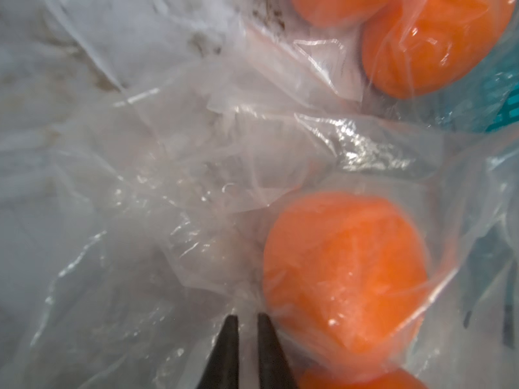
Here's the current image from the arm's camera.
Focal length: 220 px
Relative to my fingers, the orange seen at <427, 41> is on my right.
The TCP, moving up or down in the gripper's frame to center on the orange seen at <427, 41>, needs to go 10.8 centimeters up.
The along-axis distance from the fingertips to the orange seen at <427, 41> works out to 8.3 centimeters.
